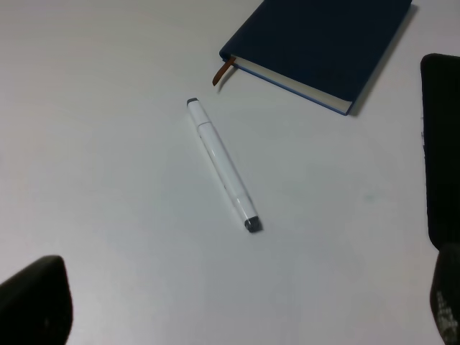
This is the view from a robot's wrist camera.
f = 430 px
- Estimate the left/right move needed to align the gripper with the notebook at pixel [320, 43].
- 9 centimeters right
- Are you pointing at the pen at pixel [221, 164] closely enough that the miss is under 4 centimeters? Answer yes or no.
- no
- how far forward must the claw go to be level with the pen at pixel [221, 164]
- 28 centimeters
